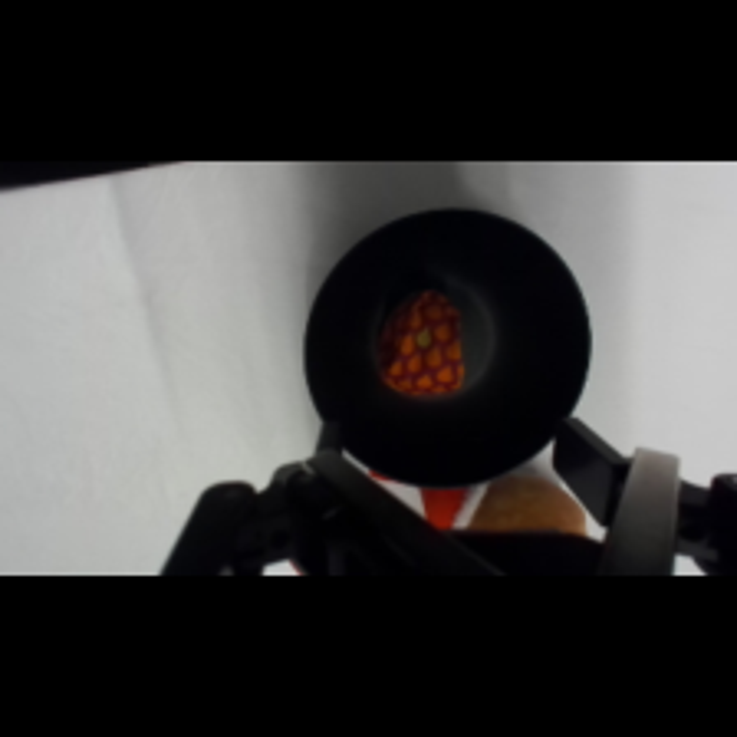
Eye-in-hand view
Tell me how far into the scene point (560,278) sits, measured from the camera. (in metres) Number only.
0.245
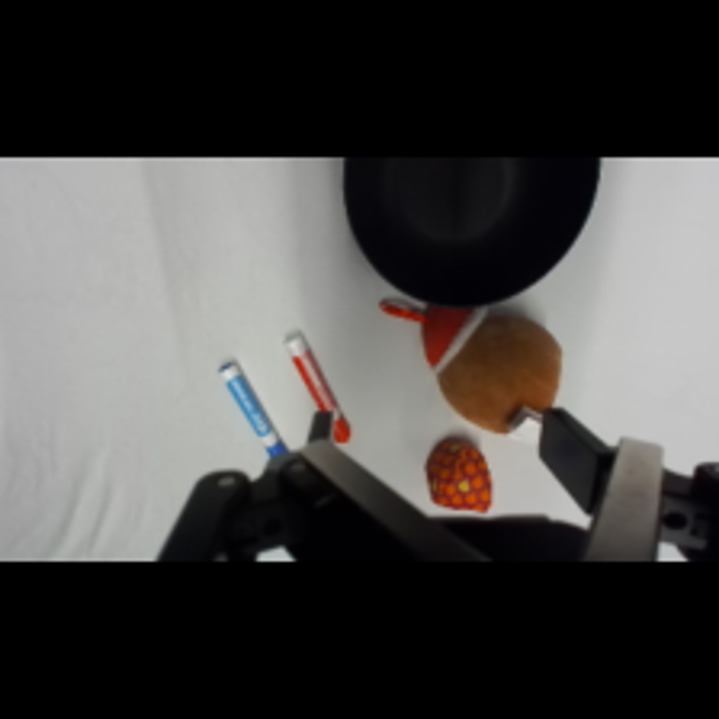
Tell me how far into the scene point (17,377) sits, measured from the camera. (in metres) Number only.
0.397
